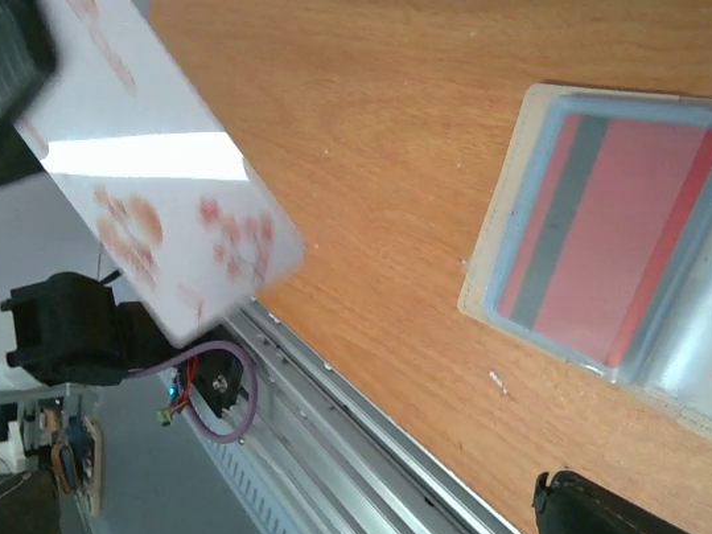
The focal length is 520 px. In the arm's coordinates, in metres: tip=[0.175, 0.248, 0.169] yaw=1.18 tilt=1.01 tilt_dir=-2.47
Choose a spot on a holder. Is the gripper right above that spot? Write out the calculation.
Holder: pixel (614, 237)
Going straight down, the gripper lands at: (649, 400)
Gap right in the image ≈ -0.011 m
Gap up in the image ≈ 0.059 m
Image right, in the arm's axes = (cos(yaw), sin(yaw)) = (cos(1.18), sin(1.18)) = (0.381, 0.925)
Image up, in the arm's axes = (-sin(yaw), cos(yaw)) = (-0.925, 0.381)
Move = gap right * image right + gap up * image up = -0.011 * (0.381, 0.925) + 0.059 * (-0.925, 0.381) = (-0.059, 0.012) m
Target = tip + move = (0.175, 0.248) + (-0.059, 0.012) = (0.116, 0.260) m
Distance to move = sqrt((-0.059)^2 + 0.012^2) = 0.060 m
Lined up (within 0.02 m)? 0.060 >= 0.02, so no
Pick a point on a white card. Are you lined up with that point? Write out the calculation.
White card: pixel (178, 225)
Going straight down, the gripper lands at: (649, 400)
Gap right in the image ≈ -0.033 m
Gap up in the image ≈ 0.052 m
Image right, in the arm's axes = (cos(yaw), sin(yaw)) = (cos(1.18), sin(1.18)) = (0.381, 0.925)
Image up, in the arm's axes = (-sin(yaw), cos(yaw)) = (-0.925, 0.381)
Move = gap right * image right + gap up * image up = -0.033 * (0.381, 0.925) + 0.052 * (-0.925, 0.381) = (-0.061, -0.011) m
Target = tip + move = (0.175, 0.248) + (-0.061, -0.011) = (0.114, 0.237) m
Distance to move = sqrt((-0.061)^2 + (-0.011)^2) = 0.062 m
Lined up (within 0.02 m)? 0.062 >= 0.02, so no
